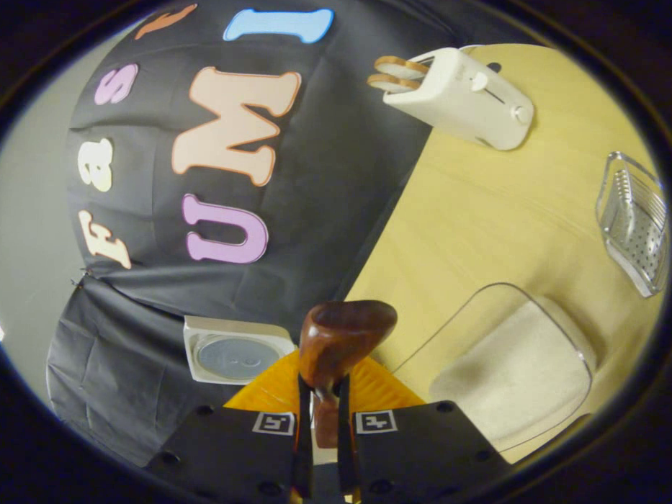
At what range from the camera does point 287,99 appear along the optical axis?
49.3 cm

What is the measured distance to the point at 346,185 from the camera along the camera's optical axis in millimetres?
668

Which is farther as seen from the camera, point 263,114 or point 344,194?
point 344,194

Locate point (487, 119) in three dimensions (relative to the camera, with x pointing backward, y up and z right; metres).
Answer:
(-0.222, 0.211, 0.216)

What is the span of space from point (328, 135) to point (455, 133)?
34.5cm

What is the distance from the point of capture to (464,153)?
38.8 centimetres

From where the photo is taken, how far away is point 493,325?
0.250m

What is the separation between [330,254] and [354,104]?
558 mm

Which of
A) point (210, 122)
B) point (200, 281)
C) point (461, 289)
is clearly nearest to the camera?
point (461, 289)

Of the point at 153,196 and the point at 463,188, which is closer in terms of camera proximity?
the point at 463,188

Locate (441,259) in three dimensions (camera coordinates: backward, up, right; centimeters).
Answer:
(-40.8, -1.6, 19.8)

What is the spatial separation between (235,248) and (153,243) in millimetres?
351

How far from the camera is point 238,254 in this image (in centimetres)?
77.8

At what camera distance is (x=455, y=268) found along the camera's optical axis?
36.5 cm

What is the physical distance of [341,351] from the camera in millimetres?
79

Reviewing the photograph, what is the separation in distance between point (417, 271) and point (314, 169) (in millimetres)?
424

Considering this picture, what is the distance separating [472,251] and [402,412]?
0.344 meters

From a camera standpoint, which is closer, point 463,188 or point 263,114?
point 463,188

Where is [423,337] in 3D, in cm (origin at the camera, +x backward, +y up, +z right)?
(-38.1, -17.6, 16.3)

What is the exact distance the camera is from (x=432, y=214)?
1.533 feet

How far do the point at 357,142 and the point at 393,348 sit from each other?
604 mm

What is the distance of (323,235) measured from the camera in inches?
30.03

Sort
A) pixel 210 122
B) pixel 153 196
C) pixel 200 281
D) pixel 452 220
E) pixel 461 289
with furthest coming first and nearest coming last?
1. pixel 200 281
2. pixel 153 196
3. pixel 210 122
4. pixel 452 220
5. pixel 461 289
